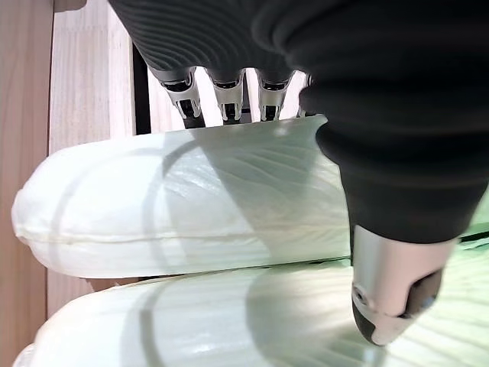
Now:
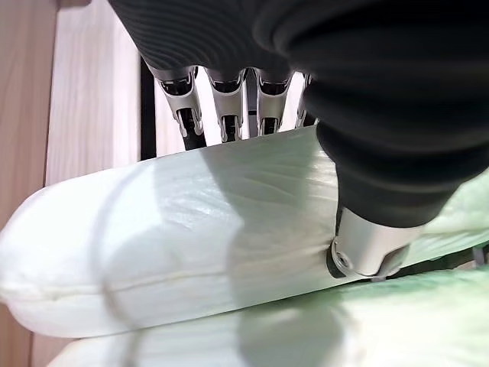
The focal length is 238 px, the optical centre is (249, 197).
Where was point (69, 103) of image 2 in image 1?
[69, 101]
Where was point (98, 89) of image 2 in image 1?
[95, 87]
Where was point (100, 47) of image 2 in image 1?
[95, 47]
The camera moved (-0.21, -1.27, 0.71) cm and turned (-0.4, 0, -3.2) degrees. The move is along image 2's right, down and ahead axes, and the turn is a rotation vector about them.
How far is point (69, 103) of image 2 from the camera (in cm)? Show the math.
Match in image 1: (69, 101)
Lens distortion: small
Corrected for the turn = (69, 101) rotated by (0.4, 0, 3.2) degrees = (74, 89)
Shift in y = 89 - 103 = -14 px
Pixels from centre = 89 - 197 = -108 px
Depth = (focal length * move down - pixels from centre * move ahead) / shift = (238 * (-1.27) - (-108) * 0.71) / (-14) = (-302.26 - (-76.68)) / (-14) = -225.58 / (-14) = 16.1 cm
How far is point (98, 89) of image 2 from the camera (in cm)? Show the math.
Match in image 1: (95, 87)
Lens distortion: small
Corrected for the turn = (95, 87) rotated by (0.4, 0, 3.2) degrees = (101, 77)
Shift in y = 77 - 89 = -12 px
Pixels from centre = 77 - 197 = -120 px
Depth = (focal length * move down - pixels from centre * move ahead) / shift = (238 * (-1.27) - (-120) * 0.71) / (-12) = (-302.26 - (-85.2)) / (-12) = -217.06 / (-12) = 18.1 cm
